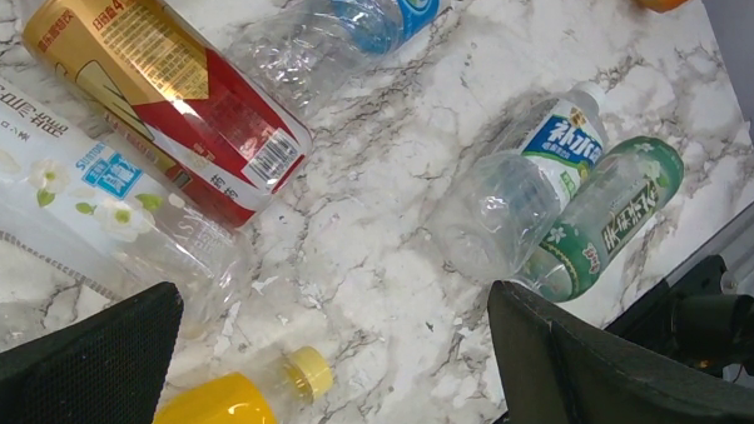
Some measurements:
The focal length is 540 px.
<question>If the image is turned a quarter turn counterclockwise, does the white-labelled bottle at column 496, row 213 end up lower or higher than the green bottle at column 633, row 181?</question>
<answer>lower</answer>
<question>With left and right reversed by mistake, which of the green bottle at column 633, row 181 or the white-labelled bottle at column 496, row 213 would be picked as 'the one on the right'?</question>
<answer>the white-labelled bottle</answer>
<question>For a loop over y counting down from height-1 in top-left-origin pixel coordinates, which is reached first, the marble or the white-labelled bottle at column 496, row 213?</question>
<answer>the white-labelled bottle</answer>
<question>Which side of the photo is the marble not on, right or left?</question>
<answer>left</answer>
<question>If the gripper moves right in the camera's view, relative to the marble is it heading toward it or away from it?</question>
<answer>toward it</answer>
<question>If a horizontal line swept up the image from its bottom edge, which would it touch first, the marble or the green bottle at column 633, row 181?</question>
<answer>the green bottle</answer>
